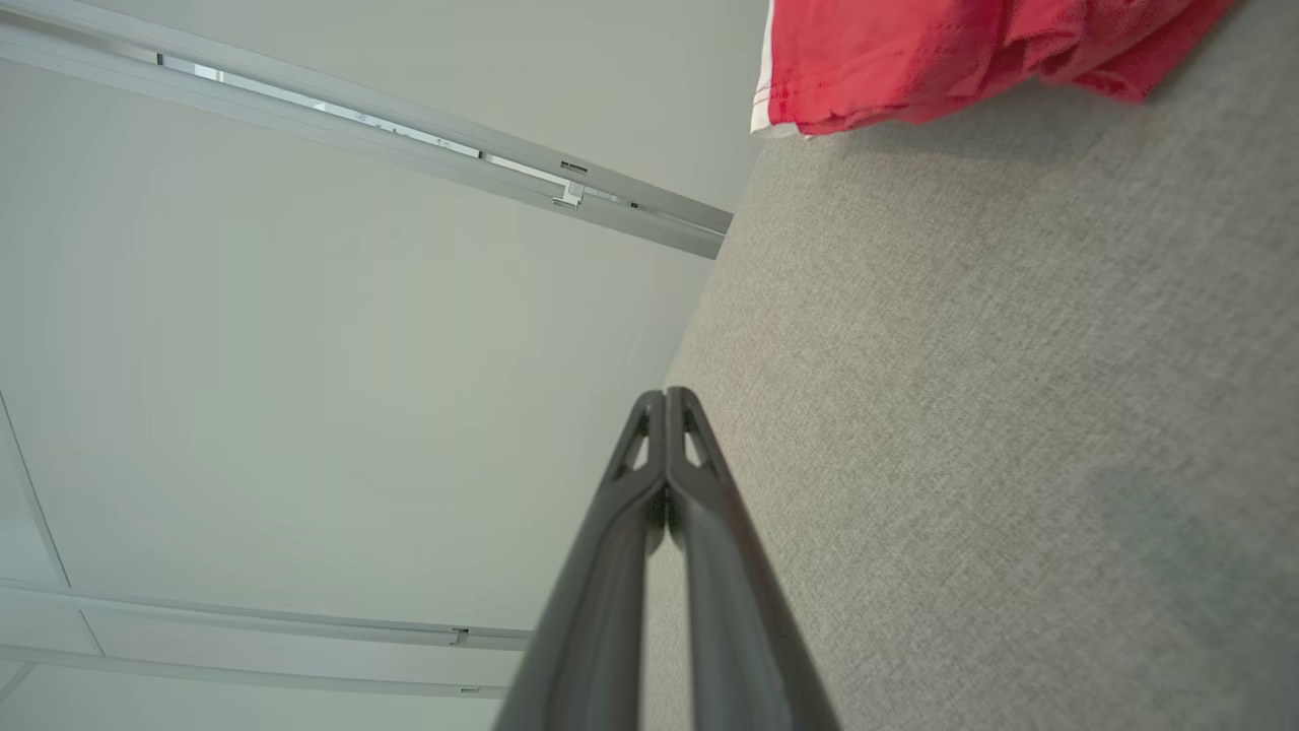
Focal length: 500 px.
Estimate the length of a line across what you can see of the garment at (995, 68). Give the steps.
Actual size ≈ 15.0 cm
Endpoints: (762, 68), (1173, 68)
Apparent size = 1173 - 762 = 411 px
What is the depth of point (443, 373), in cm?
79.3
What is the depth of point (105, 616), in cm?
96.0
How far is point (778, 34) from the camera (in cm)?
21.7
